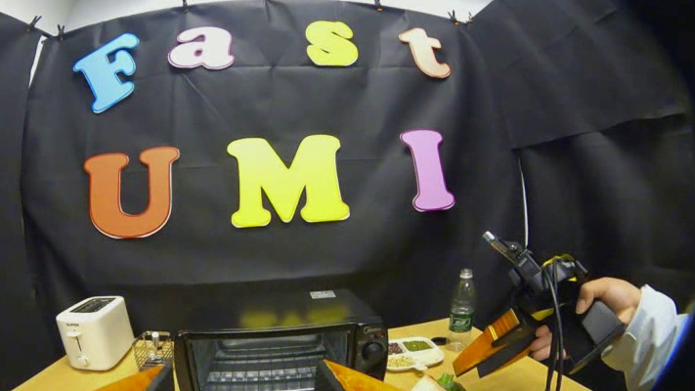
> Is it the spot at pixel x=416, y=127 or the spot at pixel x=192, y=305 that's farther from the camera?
The spot at pixel x=416, y=127
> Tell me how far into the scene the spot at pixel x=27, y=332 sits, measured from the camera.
About 43.6 centimetres
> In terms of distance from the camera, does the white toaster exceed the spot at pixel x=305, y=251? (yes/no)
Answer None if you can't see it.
No
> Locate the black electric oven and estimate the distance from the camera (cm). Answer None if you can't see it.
x=276, y=354, 53.7 centimetres
